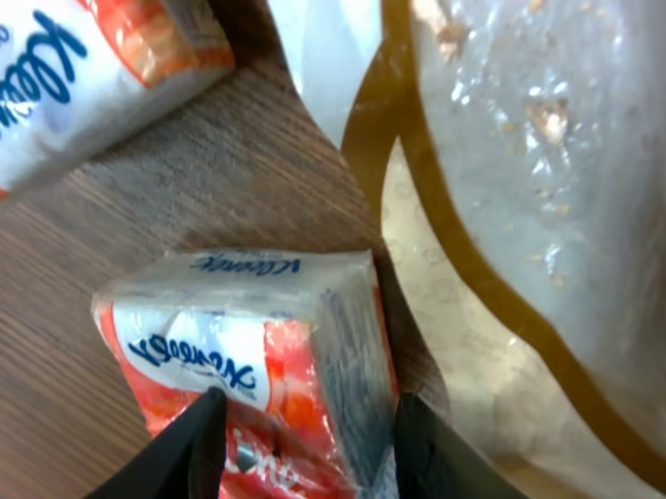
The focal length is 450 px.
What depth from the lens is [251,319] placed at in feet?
0.239

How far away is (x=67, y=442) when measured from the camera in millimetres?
157

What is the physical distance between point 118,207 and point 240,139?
0.122ft

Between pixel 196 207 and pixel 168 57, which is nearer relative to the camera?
pixel 168 57

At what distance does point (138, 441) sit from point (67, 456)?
4.3 centimetres

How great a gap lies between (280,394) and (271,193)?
0.124ft

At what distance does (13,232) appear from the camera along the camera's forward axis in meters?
0.116

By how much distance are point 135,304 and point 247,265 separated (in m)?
0.022

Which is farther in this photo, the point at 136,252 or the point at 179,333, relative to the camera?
the point at 136,252

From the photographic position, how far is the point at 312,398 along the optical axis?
0.074 metres

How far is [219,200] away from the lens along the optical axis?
9.2 centimetres

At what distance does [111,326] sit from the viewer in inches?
3.41

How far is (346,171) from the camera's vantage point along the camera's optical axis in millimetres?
82

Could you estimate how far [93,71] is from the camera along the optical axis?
0.195ft

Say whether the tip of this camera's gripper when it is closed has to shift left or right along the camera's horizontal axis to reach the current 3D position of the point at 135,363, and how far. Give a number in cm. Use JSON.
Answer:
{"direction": "left", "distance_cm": 3.5}

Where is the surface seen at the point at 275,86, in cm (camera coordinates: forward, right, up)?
(7.9, -1.0, 2.9)

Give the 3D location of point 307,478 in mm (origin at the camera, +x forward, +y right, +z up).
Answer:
(84, -5, -43)

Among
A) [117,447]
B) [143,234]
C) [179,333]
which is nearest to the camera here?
[179,333]

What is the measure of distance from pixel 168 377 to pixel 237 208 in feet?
0.119

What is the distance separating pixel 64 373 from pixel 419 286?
0.392 ft

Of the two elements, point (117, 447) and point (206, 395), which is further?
point (117, 447)

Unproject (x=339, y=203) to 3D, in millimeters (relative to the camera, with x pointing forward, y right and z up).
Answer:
(85, 1, 9)

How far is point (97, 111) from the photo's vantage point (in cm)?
6.3

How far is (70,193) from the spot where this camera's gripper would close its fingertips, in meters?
0.075

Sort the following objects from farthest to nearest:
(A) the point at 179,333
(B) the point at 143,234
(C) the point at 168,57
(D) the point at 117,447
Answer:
1. (D) the point at 117,447
2. (B) the point at 143,234
3. (A) the point at 179,333
4. (C) the point at 168,57

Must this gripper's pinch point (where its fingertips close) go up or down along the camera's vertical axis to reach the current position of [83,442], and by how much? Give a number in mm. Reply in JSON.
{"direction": "down", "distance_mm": 34}

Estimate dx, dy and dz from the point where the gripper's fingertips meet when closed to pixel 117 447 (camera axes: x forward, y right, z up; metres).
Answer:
(0.053, -0.068, -0.032)
